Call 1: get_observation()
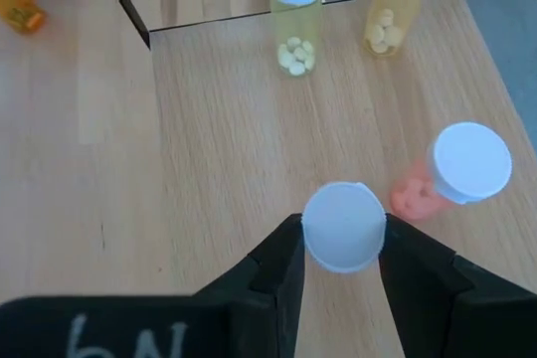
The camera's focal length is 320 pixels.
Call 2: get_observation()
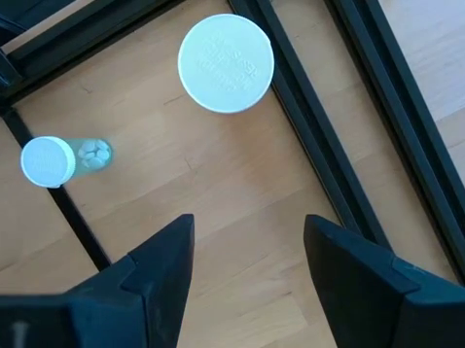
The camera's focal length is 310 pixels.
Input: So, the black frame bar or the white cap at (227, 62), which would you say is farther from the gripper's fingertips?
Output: the black frame bar
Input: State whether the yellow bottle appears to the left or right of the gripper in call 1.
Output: right
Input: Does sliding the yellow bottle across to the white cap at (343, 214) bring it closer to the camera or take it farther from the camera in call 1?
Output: closer
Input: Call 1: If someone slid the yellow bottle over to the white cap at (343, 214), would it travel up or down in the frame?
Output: down
